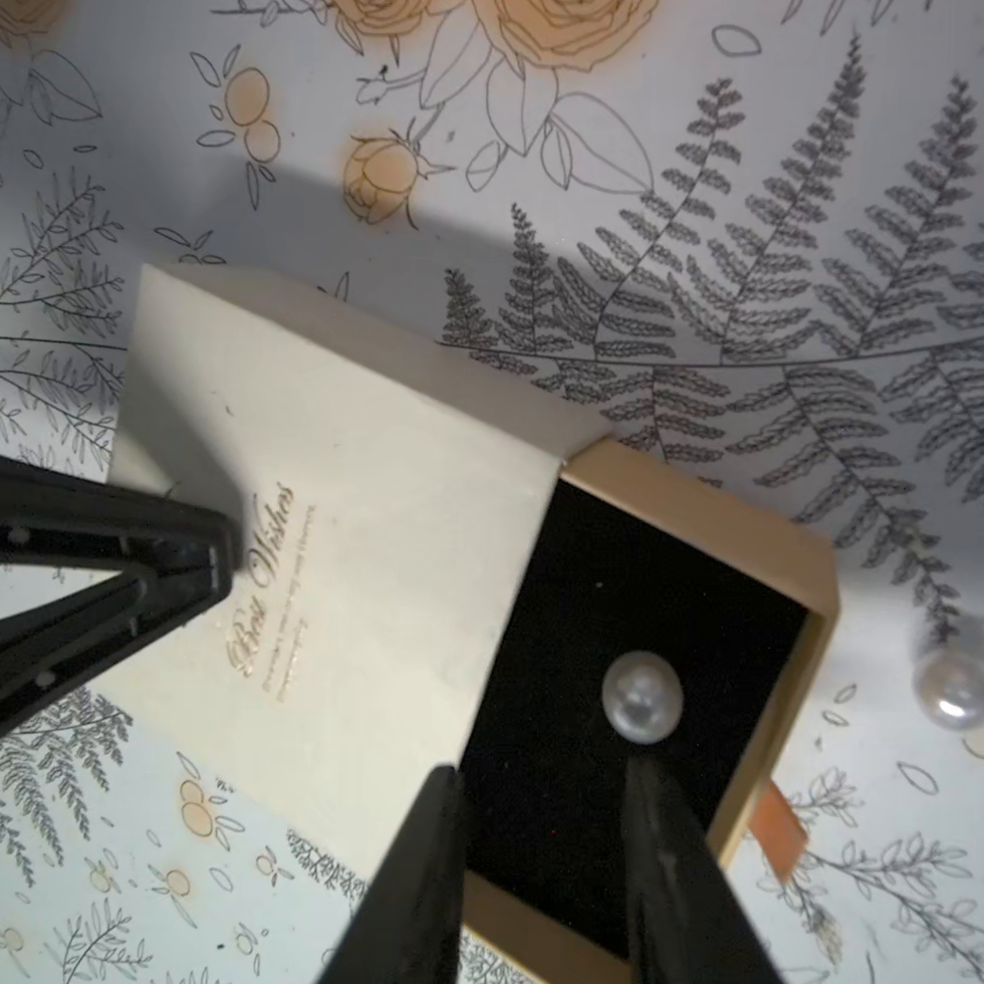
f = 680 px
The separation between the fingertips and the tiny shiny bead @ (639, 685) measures 2.5 centimetres.
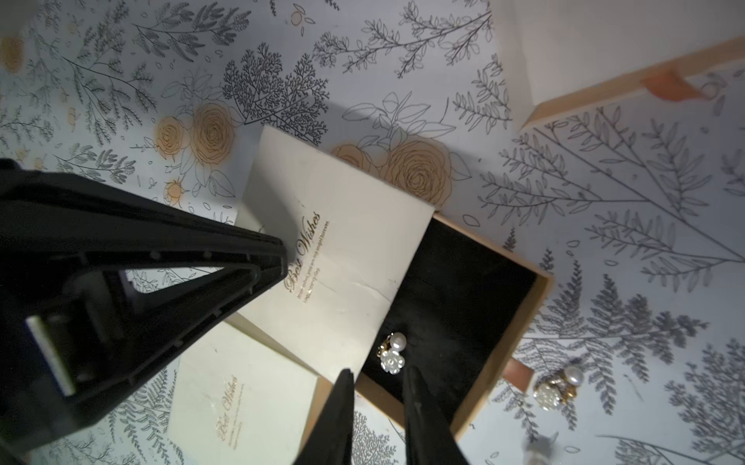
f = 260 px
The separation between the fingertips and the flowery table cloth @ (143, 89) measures 26.2 centimetres.
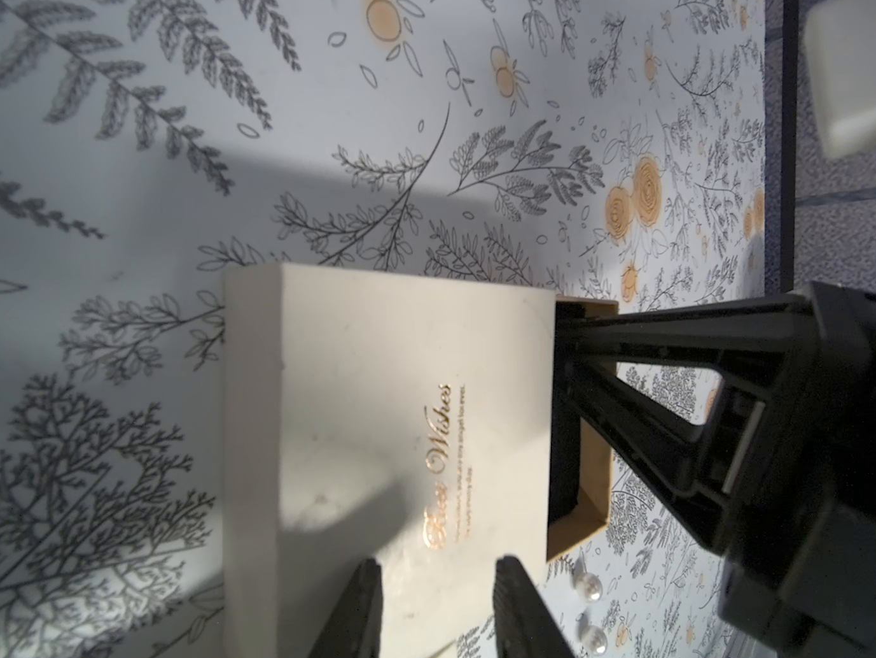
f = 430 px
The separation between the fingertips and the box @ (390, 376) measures 4.2 centimetres.
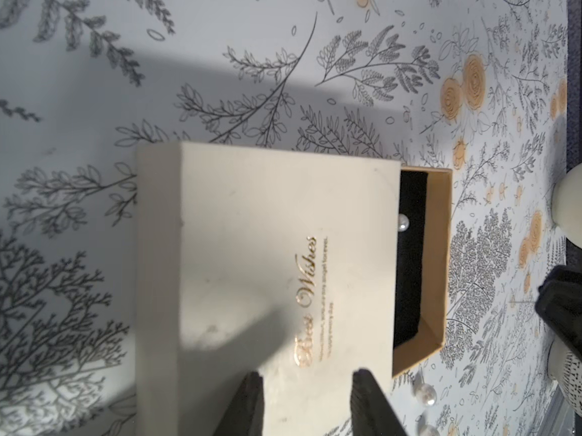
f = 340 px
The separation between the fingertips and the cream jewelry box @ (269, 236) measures 4.0 centimetres.
